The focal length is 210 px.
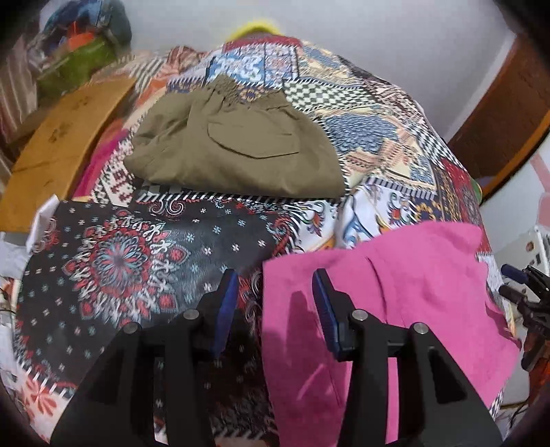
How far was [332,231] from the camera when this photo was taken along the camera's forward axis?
233 mm

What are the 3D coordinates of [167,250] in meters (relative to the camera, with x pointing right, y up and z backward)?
(-0.080, -0.021, -0.140)

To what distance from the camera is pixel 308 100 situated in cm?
41.1

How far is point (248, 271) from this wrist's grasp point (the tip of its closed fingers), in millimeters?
38

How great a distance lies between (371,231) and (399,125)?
0.758 feet

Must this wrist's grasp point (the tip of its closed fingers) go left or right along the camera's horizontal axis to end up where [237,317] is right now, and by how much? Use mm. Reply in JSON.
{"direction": "left", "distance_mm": 29}

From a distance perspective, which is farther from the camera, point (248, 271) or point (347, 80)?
point (347, 80)

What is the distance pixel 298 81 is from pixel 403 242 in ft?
1.426

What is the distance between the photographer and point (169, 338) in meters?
0.059

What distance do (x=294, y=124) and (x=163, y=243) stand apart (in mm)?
247

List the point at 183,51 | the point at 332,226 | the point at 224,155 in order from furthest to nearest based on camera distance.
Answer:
the point at 183,51 → the point at 332,226 → the point at 224,155

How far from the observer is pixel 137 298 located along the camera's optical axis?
11.7 centimetres

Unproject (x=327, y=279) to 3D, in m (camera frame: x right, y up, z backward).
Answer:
(0.026, -0.030, -0.103)

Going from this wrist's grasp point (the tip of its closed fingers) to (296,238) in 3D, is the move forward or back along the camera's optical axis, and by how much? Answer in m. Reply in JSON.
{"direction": "forward", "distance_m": 0.072}

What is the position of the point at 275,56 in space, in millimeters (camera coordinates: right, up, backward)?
(-2, 423, -421)

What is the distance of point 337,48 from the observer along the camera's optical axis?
103.8 cm

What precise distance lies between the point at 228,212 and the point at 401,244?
0.570 feet

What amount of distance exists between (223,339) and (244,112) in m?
0.283

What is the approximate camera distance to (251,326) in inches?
5.89

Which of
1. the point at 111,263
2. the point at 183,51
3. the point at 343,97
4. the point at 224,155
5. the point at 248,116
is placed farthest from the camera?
the point at 183,51

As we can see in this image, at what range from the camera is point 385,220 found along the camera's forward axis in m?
0.227

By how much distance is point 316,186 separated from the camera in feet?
0.775

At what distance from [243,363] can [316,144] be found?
0.265m

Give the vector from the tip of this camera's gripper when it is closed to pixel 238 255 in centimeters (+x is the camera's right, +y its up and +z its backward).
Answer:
(-3.0, 0.8, -3.3)

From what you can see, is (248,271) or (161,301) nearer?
(161,301)

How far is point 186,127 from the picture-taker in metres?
0.214

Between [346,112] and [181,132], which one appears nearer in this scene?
[181,132]
